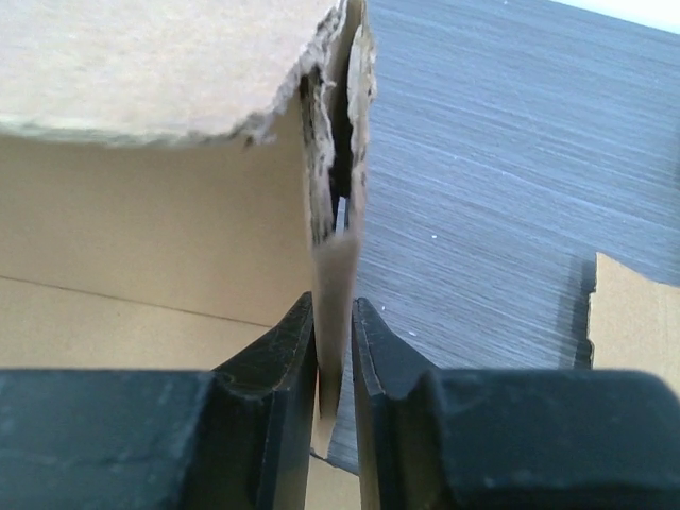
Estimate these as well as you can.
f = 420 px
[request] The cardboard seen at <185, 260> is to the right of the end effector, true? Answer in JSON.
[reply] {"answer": false}
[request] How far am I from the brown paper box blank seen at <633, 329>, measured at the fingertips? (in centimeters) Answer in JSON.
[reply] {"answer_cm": 18}
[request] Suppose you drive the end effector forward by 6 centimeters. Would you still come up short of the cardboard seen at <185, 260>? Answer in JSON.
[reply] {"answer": false}
